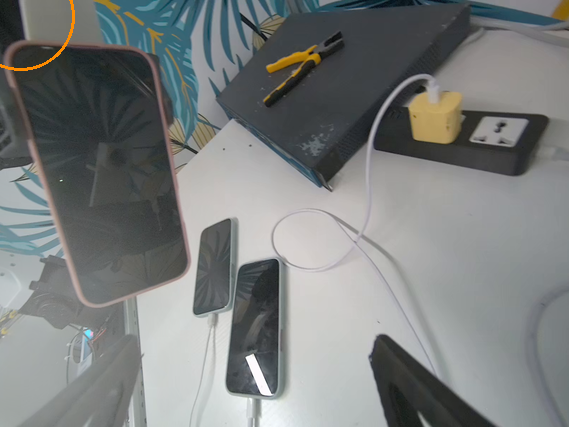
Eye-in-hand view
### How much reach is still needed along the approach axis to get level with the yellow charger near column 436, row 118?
202 millimeters

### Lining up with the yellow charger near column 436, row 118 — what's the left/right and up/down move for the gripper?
Right by 188 millimeters; up by 57 millimeters

